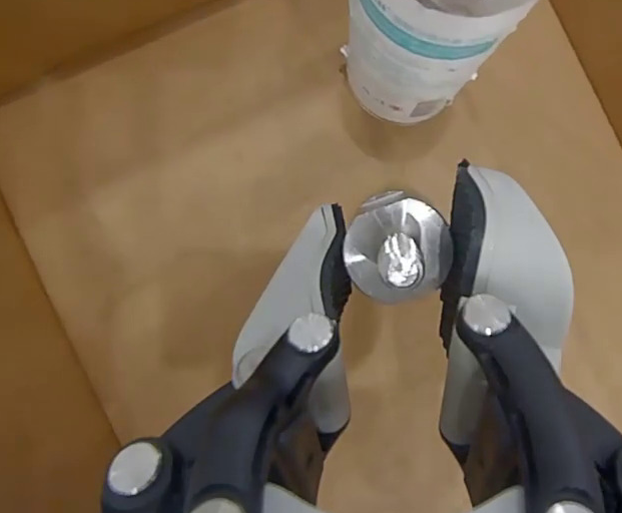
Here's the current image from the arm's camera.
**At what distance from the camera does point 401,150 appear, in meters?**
~0.17 m

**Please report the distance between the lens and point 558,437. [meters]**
~0.07 m

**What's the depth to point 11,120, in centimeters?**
~18 cm

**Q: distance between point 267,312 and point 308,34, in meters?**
~0.11 m

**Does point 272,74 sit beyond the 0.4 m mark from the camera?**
no

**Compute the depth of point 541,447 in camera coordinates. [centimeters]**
~7 cm

